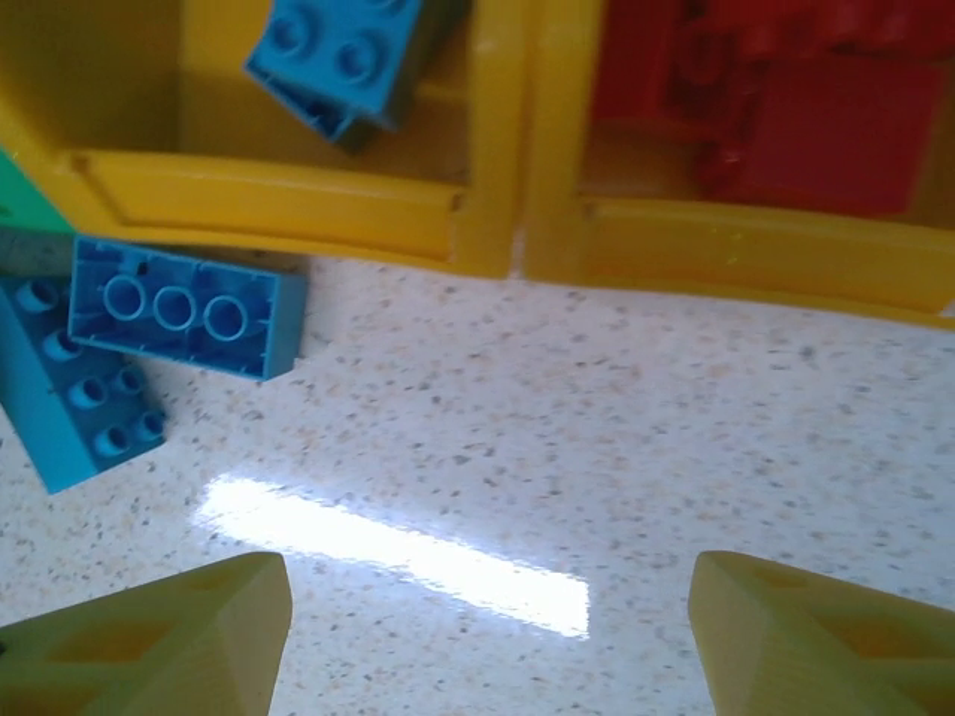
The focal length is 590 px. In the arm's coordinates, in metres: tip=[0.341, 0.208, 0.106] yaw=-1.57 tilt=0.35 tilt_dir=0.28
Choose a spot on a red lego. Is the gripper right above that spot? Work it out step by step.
Red lego: pixel (833, 133)
Where the gripper would land: (516, 436)
Offset right in the image ≈ 0.073 m
Offset up in the image ≈ 0.080 m
Image right, in the arm's axes = (cos(yaw), sin(yaw)) = (cos(-1.57), sin(-1.57)) = (0.001, -1.000)
Image up, in the arm's axes = (-sin(yaw), cos(yaw)) = (1.000, 0.001)
Move = offset right × image right + offset up × image up = 0.073 × (0.001, -1.000) + 0.080 × (1.000, 0.001) = (0.080, -0.073) m
Target = tip + move = (0.341, 0.208) + (0.080, -0.073) = (0.421, 0.135) m
Length of the move = √(0.080² + (-0.073)²) = 0.108 m
Lined up (within 0.02 m)? 0.108 ≥ 0.02, so no
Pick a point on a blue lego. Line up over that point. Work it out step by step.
Blue lego: pixel (75, 402)
Where the gripper would land: (516, 436)
Offset right in the image ≈ -0.129 m
Offset up in the image ≈ 0.014 m
Image right, in the arm's axes = (cos(yaw), sin(yaw)) = (cos(-1.57), sin(-1.57)) = (0.001, -1.000)
Image up, in the arm's axes = (-sin(yaw), cos(yaw)) = (1.000, 0.001)
Move = offset right × image right + offset up × image up = -0.129 × (0.001, -1.000) + 0.014 × (1.000, 0.001) = (0.014, 0.129) m
Target = tip + move = (0.341, 0.208) + (0.014, 0.129) = (0.355, 0.337) m
Length of the move = √(0.014² + 0.129²) = 0.130 m
Lined up before moving (within 0.02 m)? 0.130 ≥ 0.02, so no
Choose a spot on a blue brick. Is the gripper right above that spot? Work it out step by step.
Blue brick: pixel (355, 52)
Where the gripper would land: (516, 436)
Offset right in the image ≈ -0.033 m
Offset up in the image ≈ 0.098 m
Image right, in the arm's axes = (cos(yaw), sin(yaw)) = (cos(-1.57), sin(-1.57)) = (0.001, -1.000)
Image up, in the arm's axes = (-sin(yaw), cos(yaw)) = (1.000, 0.001)
Move = offset right × image right + offset up × image up = -0.033 × (0.001, -1.000) + 0.098 × (1.000, 0.001) = (0.098, 0.033) m
Target = tip + move = (0.341, 0.208) + (0.098, 0.033) = (0.439, 0.241) m
Length of the move = √(0.098² + 0.033²) = 0.103 m
Lined up (within 0.02 m)? 0.103 ≥ 0.02, so no
